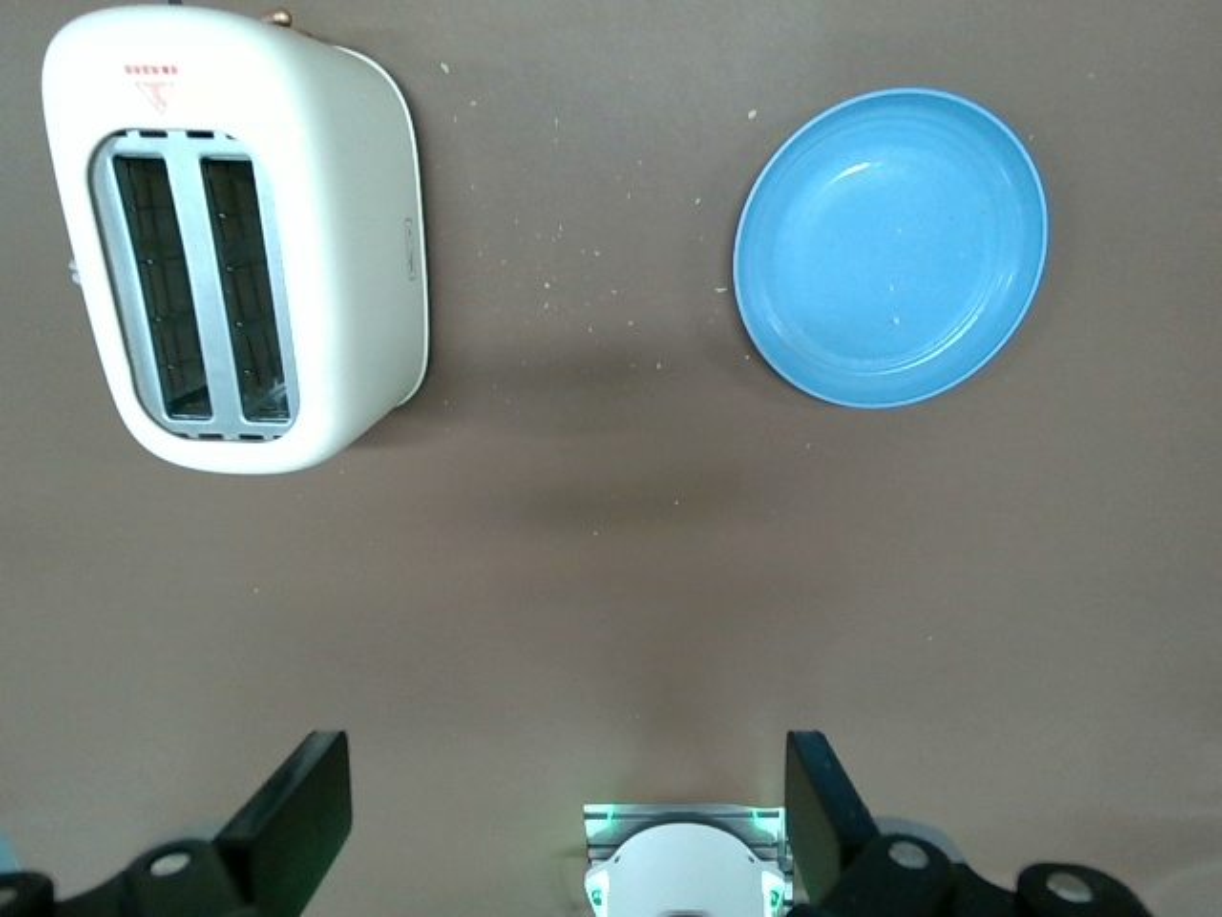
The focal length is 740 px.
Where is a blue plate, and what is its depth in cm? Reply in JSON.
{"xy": [892, 243], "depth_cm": 48.7}
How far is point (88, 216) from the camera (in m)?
0.35
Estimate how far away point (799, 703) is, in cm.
63.1
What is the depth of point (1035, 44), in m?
0.45
